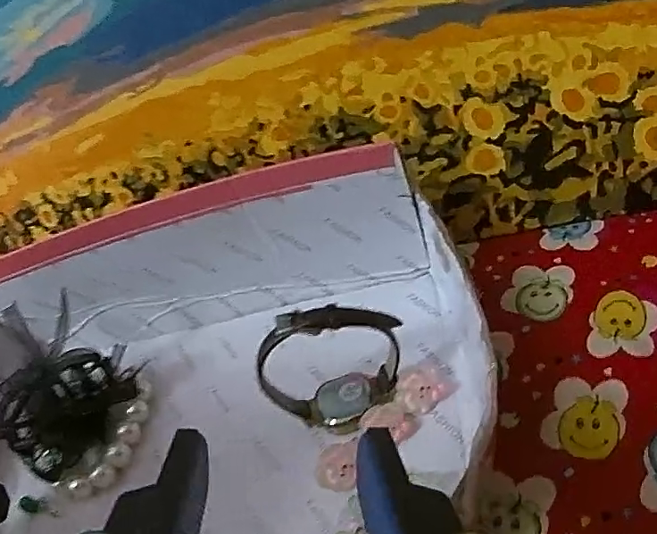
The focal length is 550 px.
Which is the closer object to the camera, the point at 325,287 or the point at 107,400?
the point at 107,400

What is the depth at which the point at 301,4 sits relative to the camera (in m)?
0.23

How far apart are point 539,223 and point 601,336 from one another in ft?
0.27

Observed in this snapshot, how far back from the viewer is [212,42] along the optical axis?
248 millimetres

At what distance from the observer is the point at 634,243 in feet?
0.84

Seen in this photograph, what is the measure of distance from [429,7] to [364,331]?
159mm

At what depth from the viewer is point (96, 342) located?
0.32 meters

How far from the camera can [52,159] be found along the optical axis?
0.958ft

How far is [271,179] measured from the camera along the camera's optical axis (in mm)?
241

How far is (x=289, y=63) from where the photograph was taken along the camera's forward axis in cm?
25.2

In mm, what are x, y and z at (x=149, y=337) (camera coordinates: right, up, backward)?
(-108, -42, -317)

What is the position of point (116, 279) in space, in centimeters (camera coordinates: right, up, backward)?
(-11.8, -0.6, -29.0)

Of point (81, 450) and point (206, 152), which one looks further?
point (206, 152)

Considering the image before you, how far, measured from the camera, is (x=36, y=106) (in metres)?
0.27

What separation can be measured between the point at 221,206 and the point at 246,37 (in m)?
0.08

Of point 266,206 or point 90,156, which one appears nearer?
point 266,206

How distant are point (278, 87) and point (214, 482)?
0.622ft
